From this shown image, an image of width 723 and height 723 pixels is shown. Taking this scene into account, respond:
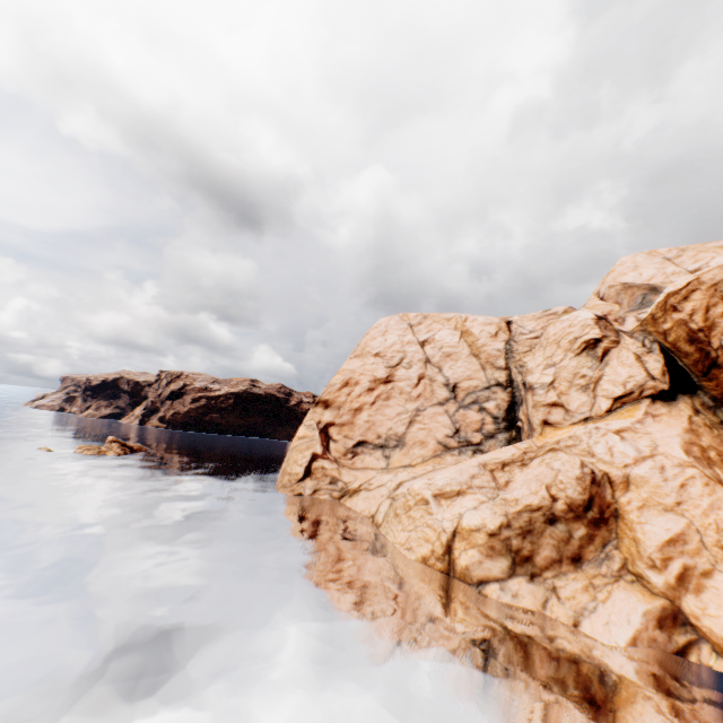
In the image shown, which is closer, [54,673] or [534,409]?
[54,673]

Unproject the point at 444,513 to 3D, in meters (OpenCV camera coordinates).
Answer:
(5.91, 10.82, 25.73)

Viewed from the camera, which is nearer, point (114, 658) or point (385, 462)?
point (114, 658)

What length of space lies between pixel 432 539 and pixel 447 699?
12.3 meters

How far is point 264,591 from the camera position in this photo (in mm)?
18531

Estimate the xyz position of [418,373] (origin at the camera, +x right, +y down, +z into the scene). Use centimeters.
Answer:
(854, 177, 5409)

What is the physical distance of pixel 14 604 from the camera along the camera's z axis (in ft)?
49.9

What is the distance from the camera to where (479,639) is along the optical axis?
16.5m

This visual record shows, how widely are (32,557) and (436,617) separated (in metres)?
21.5

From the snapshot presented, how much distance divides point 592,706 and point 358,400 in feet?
136

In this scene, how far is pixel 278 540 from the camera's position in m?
25.7

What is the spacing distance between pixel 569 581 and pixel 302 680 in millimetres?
16294

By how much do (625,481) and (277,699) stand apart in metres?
23.3

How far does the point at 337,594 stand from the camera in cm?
1903

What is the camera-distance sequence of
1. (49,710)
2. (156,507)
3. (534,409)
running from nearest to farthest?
1. (49,710)
2. (156,507)
3. (534,409)

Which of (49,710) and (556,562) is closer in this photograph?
(49,710)

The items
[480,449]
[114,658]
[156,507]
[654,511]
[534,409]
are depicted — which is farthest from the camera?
[480,449]

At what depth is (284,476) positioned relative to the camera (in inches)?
1656

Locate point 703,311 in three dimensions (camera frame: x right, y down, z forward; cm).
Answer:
(2777, -408, 2938)

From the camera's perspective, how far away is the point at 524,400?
41000mm

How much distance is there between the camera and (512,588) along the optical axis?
68.8 feet

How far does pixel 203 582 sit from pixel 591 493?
23.7 metres

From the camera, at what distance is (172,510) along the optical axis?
29.8 meters
